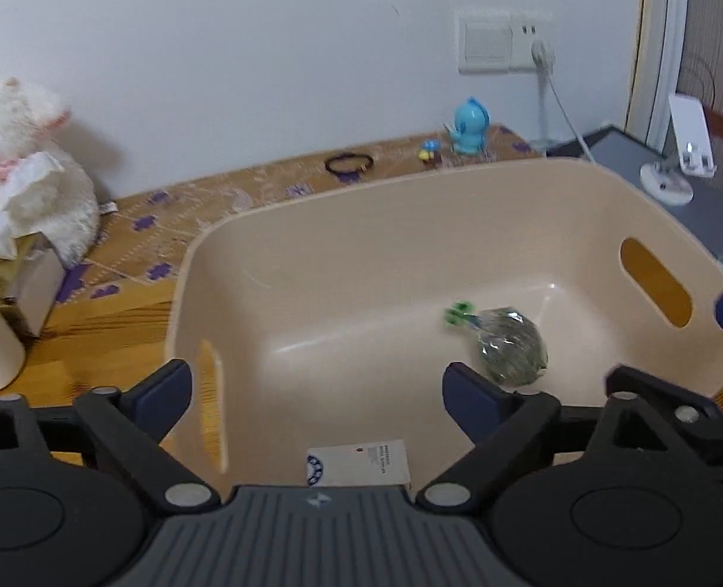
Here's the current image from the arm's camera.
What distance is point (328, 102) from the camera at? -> approx. 21.0in
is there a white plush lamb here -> yep
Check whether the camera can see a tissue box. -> yep
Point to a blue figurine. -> (470, 125)
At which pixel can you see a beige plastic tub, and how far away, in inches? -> (437, 206), 11.8in
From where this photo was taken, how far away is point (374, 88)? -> approx. 21.2in
